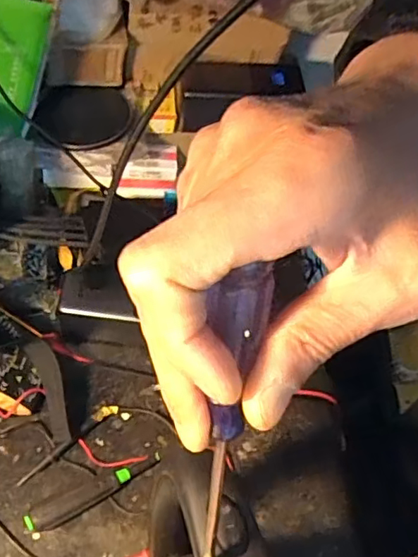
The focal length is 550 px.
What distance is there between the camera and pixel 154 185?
0.64m

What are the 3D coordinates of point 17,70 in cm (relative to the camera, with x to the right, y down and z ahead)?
(-16.7, -17.2, 48.5)

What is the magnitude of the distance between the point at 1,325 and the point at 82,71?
28.1 centimetres

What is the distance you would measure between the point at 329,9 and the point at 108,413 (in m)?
0.37

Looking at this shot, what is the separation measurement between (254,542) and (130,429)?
26.1 cm

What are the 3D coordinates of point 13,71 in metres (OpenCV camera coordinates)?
(-0.170, -0.171, 0.485)

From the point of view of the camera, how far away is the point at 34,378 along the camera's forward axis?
0.49 m

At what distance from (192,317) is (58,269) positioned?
1.534 feet

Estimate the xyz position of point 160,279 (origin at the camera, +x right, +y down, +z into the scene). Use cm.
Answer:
(-1.4, 0.1, 14.7)

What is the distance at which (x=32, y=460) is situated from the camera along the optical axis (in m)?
0.47

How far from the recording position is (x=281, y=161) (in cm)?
15.3

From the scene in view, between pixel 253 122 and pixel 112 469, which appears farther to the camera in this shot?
pixel 112 469

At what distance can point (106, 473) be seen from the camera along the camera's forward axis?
1.515 ft

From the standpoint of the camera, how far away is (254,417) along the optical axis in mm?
173

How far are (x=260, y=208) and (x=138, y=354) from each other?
424 mm

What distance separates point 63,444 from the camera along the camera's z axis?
465mm

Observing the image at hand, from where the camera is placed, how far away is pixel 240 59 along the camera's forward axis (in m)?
0.66

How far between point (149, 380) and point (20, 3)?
1.085 feet

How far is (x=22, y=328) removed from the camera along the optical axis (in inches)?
19.45
